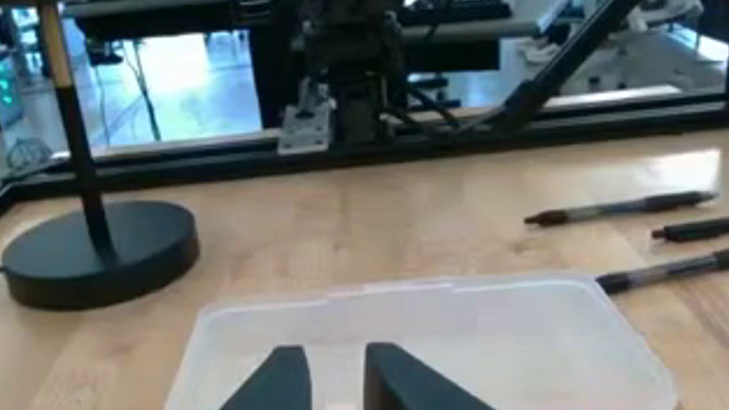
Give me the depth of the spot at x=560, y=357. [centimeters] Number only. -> 41.4
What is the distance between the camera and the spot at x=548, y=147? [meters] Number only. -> 0.743
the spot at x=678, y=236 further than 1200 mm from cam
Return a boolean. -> false
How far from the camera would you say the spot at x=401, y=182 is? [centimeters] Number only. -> 69.1
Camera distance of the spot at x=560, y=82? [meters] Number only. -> 0.744
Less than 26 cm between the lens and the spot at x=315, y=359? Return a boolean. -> false
